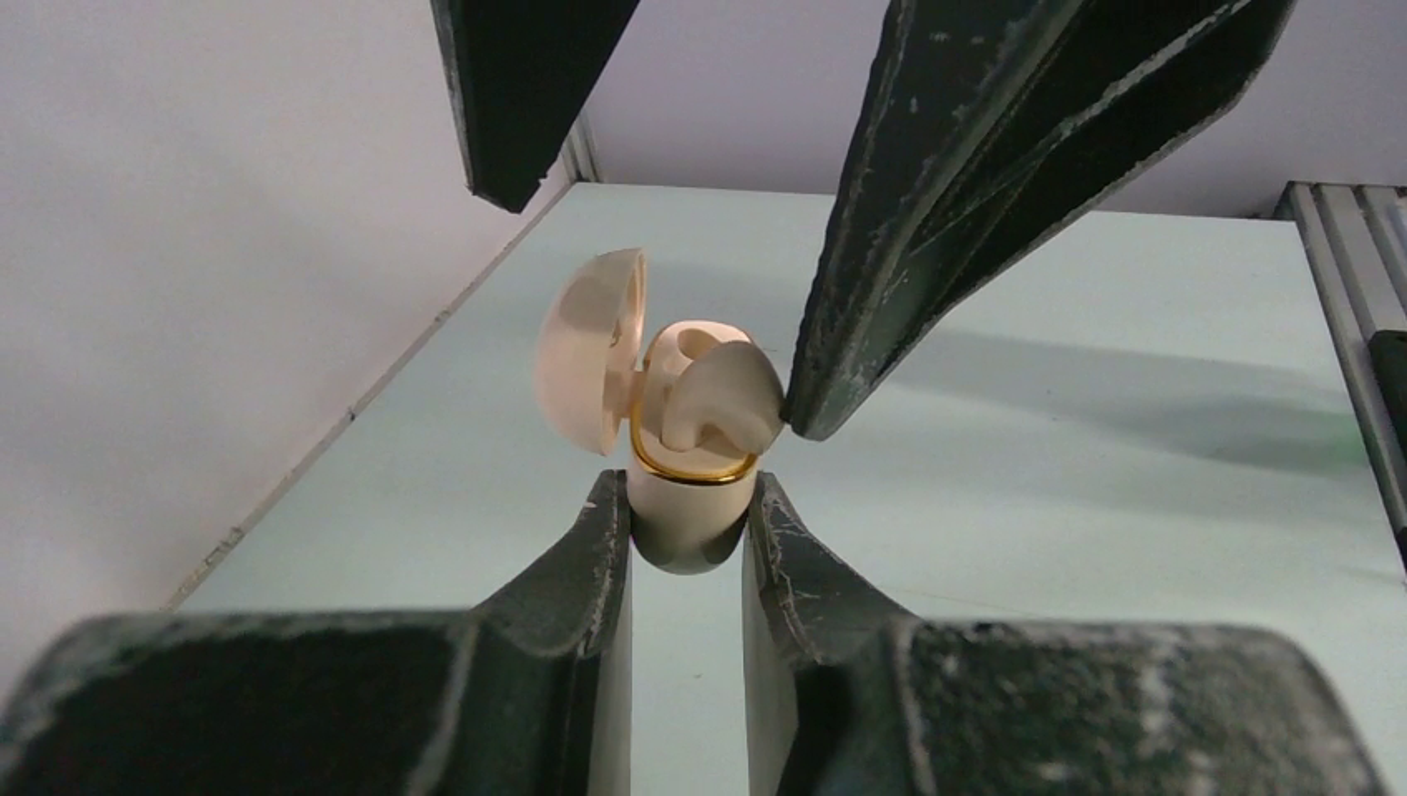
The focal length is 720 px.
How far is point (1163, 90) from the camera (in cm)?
9.7
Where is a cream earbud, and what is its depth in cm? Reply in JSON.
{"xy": [701, 402], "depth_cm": 11.1}
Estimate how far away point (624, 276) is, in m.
0.115
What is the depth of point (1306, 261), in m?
0.561
